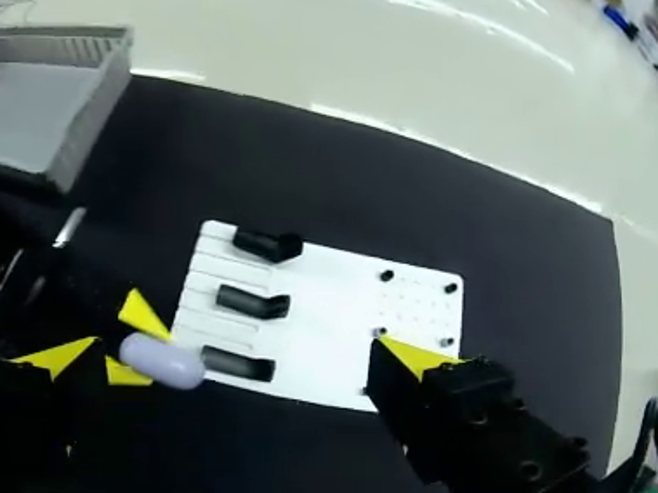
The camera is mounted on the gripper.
Prompt: For my depth test, please say which of the case seen at column 172, row 363 and the board seen at column 351, row 315 is the farther object. Answer in a sentence.
Response: I think the board.

Prompt: Find the real distance, not the image one, between the case seen at column 172, row 363 and the board seen at column 351, row 315. Answer in cm. Tell me briefly.
Response: Roughly 21.7 cm in a straight line.

Prompt: Which has more distance from the camera: the surface at column 478, row 318 or the surface at column 257, row 356? Answer in a sentence.
Response: I think the surface at column 478, row 318.

Prompt: Tell me the distance from the viewpoint to the surface at column 374, row 462. Answer in cm. Tell me briefly.
Response: 32.3 cm or so.

